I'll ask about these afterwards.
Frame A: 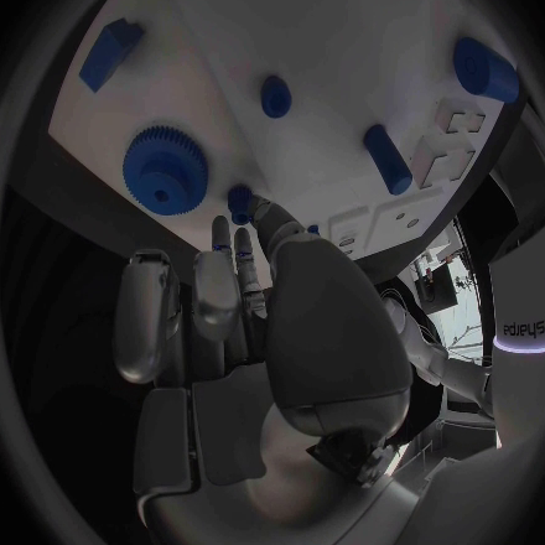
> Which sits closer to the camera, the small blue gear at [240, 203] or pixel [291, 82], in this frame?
Pixel [291, 82].
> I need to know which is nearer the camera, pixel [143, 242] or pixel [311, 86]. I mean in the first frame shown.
Pixel [311, 86].
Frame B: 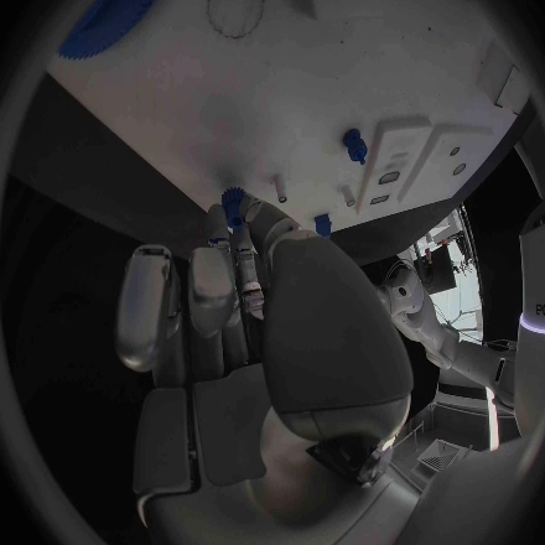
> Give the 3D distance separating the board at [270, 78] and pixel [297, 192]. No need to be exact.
About 0.10 metres.
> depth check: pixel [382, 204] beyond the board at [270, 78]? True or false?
True.
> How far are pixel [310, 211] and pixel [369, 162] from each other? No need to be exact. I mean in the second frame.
About 0.08 metres.
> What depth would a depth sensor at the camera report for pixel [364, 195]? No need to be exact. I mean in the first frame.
About 0.16 metres.
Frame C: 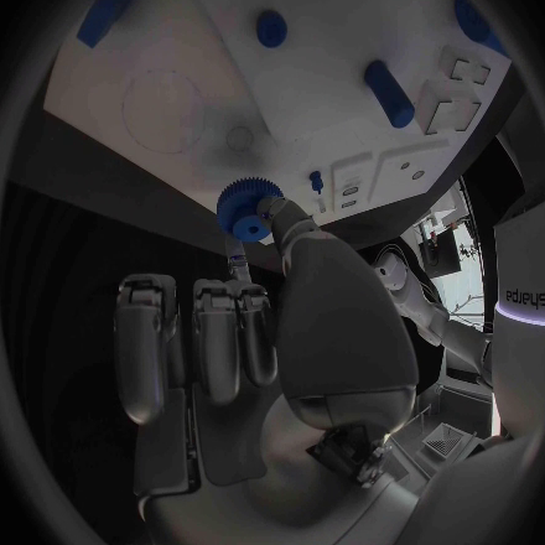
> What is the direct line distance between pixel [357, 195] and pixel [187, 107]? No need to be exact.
About 0.24 metres.
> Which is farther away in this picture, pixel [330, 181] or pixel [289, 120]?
Pixel [330, 181].
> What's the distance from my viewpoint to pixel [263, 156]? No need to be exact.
About 0.14 metres.
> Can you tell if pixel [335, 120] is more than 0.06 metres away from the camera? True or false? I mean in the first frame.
True.
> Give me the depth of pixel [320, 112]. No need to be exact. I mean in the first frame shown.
About 0.07 metres.
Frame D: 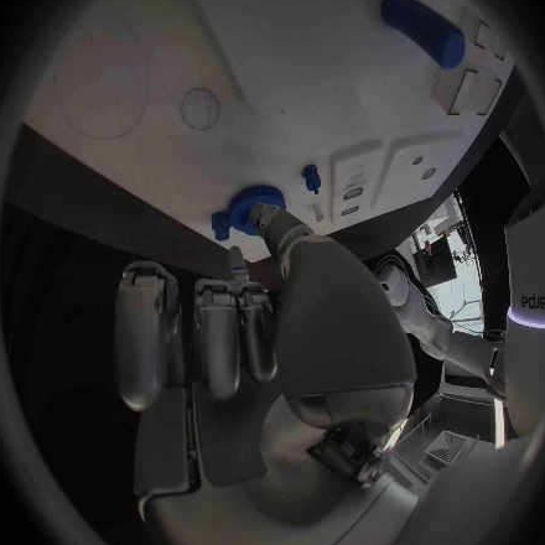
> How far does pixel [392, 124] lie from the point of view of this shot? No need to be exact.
About 0.10 metres.
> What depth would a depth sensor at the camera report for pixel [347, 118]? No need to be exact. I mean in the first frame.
About 0.08 metres.
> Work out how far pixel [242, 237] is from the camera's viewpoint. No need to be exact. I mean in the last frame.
About 0.23 metres.
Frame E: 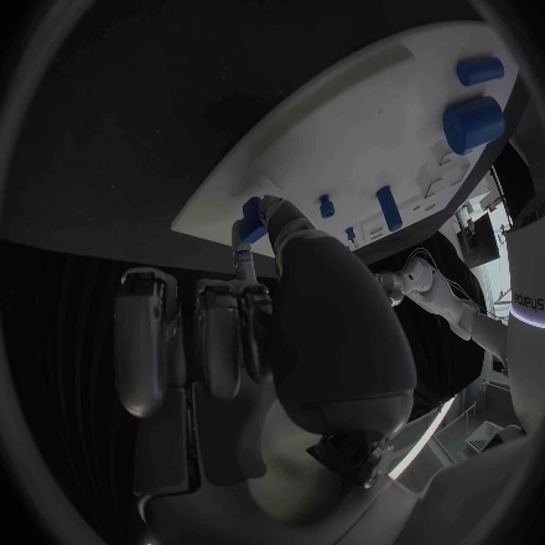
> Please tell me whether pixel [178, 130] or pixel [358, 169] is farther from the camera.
Pixel [358, 169].
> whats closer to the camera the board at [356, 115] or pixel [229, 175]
The board at [356, 115].
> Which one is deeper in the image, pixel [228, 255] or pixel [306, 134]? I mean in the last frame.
Pixel [228, 255].
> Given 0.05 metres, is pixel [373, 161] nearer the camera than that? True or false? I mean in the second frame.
False.
